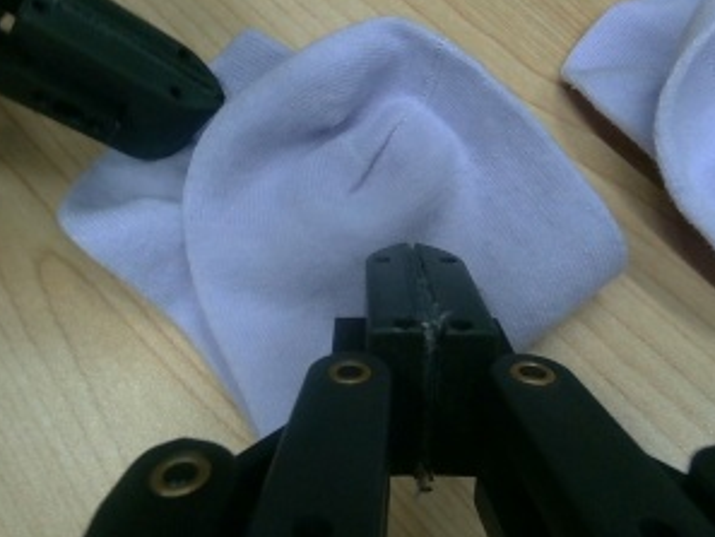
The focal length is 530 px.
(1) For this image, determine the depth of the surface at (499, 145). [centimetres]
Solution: The depth is 9.8 cm.
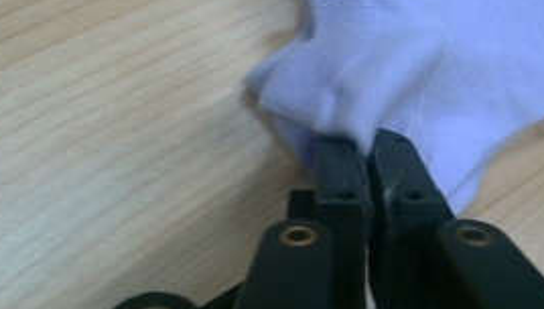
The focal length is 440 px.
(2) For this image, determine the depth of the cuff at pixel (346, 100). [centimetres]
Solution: The depth is 9.8 cm.
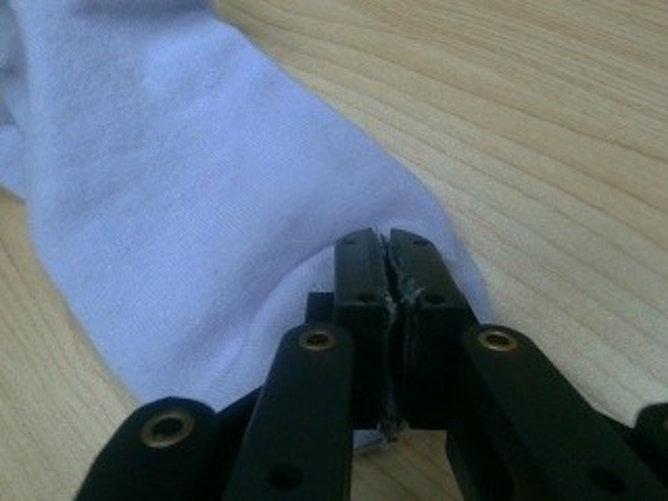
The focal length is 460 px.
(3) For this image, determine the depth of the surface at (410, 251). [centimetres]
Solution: The depth is 8.8 cm.
